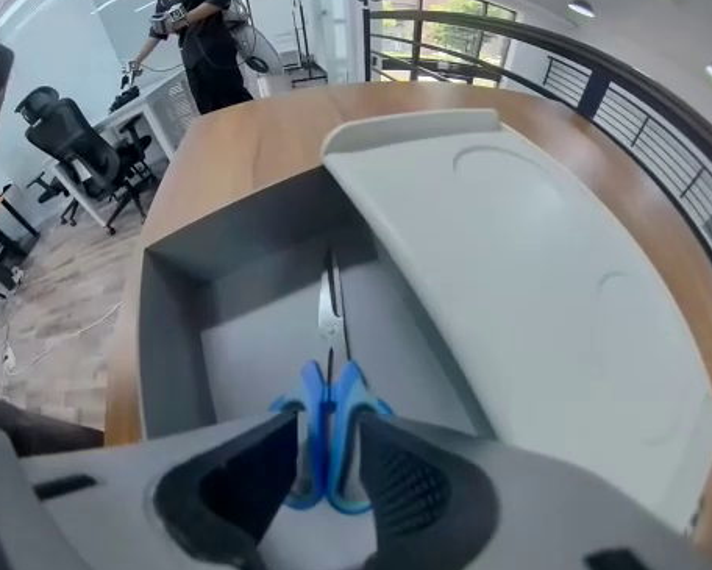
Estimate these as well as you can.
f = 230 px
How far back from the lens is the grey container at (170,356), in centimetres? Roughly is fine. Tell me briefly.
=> Looks like 11 centimetres.
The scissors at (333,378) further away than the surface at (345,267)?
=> No
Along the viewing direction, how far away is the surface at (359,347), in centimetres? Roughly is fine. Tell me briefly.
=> It's roughly 14 centimetres from the lens.
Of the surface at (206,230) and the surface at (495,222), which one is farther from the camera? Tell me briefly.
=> The surface at (206,230), it's more distant.
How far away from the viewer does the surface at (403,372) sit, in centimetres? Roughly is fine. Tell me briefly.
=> That's 14 centimetres.
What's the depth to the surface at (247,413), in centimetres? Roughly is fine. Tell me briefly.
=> Estimated at 12 centimetres.
